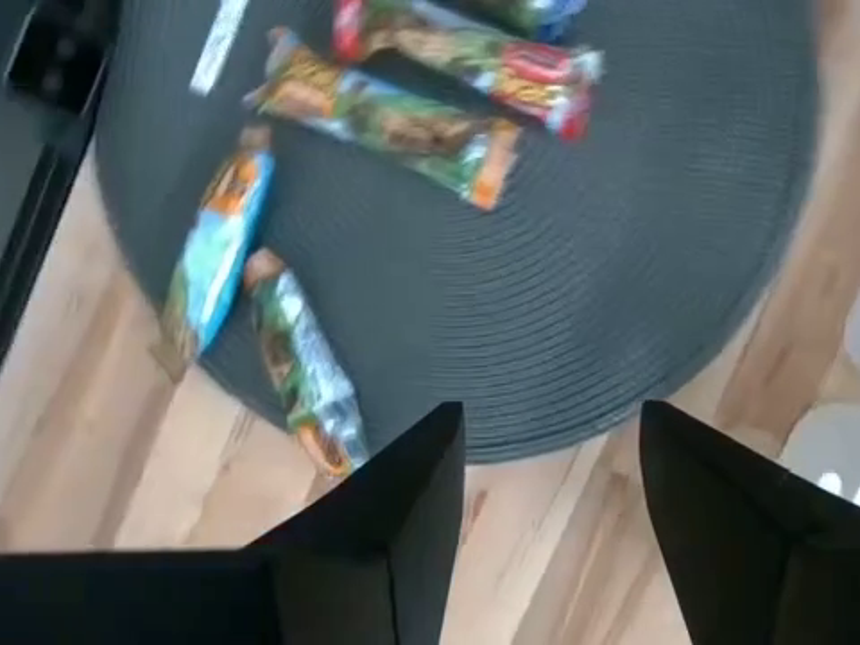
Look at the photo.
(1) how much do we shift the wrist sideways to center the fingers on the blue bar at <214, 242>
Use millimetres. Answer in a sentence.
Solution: Seen from the wrist camera, the blue bar at <214, 242> is offset from the fingertips by 141mm left.
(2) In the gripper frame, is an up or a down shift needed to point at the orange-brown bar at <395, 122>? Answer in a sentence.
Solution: In the gripper frame, the vertical direction toward the orange-brown bar at <395, 122> is up.
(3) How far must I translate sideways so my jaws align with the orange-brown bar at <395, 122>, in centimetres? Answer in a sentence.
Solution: Taken left-right from the claw, the orange-brown bar at <395, 122> is located 5.8cm left.
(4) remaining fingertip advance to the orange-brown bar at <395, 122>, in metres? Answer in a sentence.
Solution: The forward distance from the fingertips along the gripper's axis to the orange-brown bar at <395, 122> is 0.198m.
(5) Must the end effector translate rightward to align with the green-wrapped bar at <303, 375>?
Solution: No
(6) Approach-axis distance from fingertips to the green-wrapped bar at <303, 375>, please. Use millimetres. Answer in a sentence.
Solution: Along the gripper's pointing direction, the green-wrapped bar at <303, 375> lies ahead of the fingertips by 155mm.
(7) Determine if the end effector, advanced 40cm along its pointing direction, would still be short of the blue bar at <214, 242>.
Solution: No
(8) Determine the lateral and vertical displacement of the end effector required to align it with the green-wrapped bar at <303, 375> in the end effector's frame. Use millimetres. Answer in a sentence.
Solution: To line the gripper up with the green-wrapped bar at <303, 375> in its own frame, it should move 102mm left and 64mm down.
